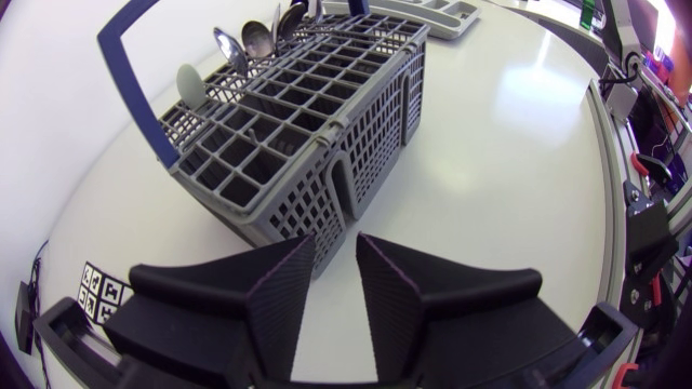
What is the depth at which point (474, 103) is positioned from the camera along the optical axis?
28.1 cm

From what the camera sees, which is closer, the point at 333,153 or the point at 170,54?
the point at 333,153

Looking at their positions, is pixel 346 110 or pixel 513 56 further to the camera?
pixel 513 56

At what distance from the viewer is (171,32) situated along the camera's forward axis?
0.449m

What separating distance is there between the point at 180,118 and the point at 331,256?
0.163 metres

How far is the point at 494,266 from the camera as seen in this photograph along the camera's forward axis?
165 mm

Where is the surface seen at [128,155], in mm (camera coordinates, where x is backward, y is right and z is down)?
(-359, -416, -43)

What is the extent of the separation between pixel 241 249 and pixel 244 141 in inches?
5.14

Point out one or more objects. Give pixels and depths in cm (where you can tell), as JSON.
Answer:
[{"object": "basket", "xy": [324, 162]}, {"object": "tabletop", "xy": [509, 162], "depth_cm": 21.9}]

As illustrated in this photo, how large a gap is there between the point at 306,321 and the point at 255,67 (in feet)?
0.673

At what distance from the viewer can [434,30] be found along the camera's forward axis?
0.390 metres

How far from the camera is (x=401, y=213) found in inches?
8.27

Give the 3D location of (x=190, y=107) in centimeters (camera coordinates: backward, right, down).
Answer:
(-15.4, -10.7, -5.1)

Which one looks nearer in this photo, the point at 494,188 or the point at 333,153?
the point at 333,153

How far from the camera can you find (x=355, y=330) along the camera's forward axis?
15.8 cm

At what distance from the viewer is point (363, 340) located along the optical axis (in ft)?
0.498

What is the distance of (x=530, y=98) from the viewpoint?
272 mm

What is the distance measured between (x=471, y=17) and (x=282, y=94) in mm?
539
